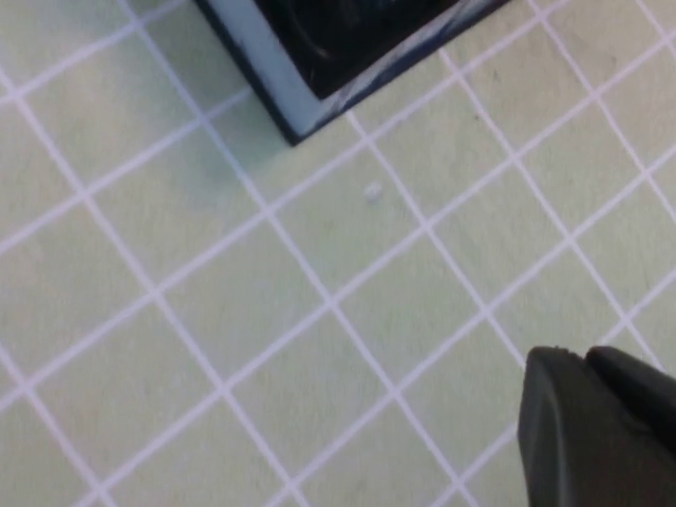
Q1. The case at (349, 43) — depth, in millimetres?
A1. Maybe 210 millimetres.

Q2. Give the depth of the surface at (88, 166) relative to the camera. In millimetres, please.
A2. Somewhere near 219 millimetres.

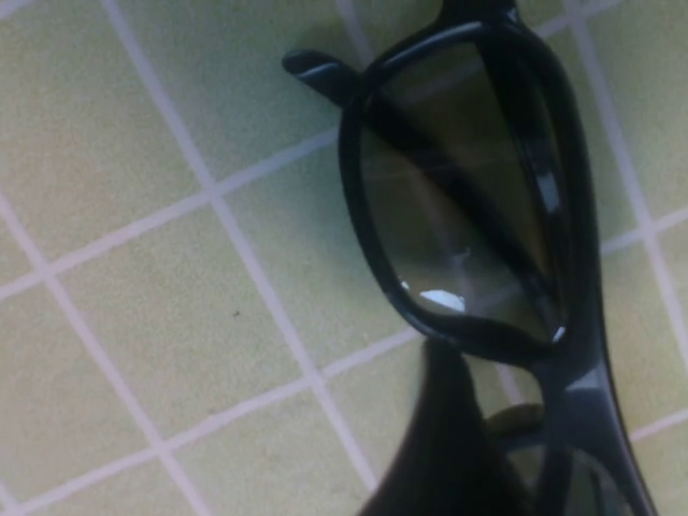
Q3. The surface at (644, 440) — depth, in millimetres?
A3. Maybe 157 millimetres.

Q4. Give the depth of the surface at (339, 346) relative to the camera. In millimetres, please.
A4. Somewhere near 147 millimetres.

